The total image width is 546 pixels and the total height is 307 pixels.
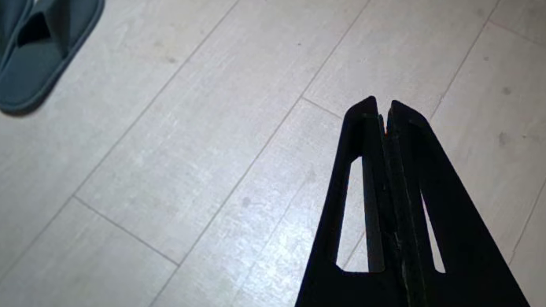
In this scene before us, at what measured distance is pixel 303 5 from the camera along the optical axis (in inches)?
35.33

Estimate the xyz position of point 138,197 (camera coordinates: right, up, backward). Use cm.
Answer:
(-19.5, -6.5, -79.3)

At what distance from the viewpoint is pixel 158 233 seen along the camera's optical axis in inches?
30.29

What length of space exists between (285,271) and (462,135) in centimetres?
34.4

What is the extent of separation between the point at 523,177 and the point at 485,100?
0.460ft

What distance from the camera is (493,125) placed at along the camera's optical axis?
773 millimetres

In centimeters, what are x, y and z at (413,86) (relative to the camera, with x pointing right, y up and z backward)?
(23.2, 10.9, -81.4)

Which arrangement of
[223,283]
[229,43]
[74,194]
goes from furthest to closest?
[229,43] > [74,194] > [223,283]

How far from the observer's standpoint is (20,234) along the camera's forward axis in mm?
790

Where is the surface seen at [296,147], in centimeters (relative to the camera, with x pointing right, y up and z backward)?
(4.0, 1.0, -79.6)

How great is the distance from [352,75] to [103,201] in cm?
43.0

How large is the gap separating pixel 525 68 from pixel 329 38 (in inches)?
13.32

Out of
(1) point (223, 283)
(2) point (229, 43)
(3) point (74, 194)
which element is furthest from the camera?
(2) point (229, 43)

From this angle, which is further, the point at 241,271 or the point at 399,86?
the point at 399,86

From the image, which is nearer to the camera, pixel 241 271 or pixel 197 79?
pixel 241 271

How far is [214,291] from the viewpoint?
0.728m

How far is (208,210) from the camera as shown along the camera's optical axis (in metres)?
0.774

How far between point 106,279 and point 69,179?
0.550 ft

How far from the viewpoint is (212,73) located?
2.832 feet

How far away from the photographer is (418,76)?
32.33 inches

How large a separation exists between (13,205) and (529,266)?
2.469 feet

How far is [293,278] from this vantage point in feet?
2.362

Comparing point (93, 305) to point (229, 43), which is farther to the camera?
point (229, 43)
